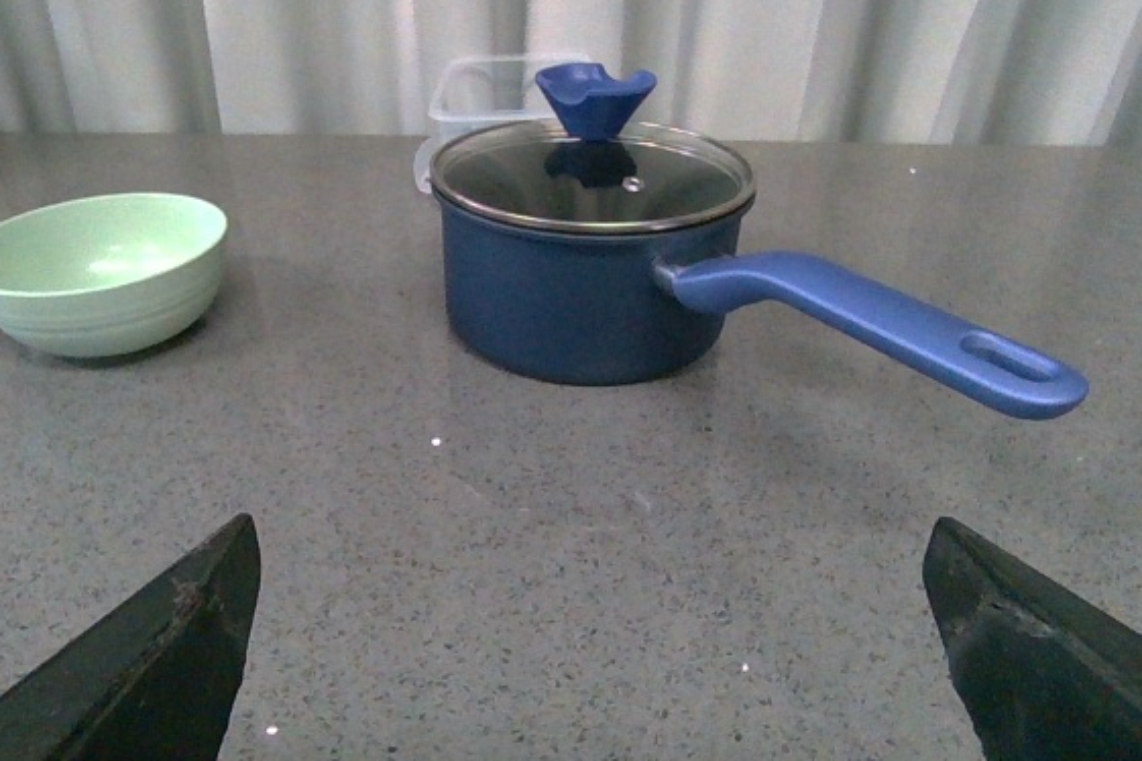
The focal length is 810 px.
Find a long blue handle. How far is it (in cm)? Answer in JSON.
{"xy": [876, 326], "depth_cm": 27.8}
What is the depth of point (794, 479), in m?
0.354
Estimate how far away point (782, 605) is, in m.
0.293
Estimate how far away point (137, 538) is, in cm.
32.3
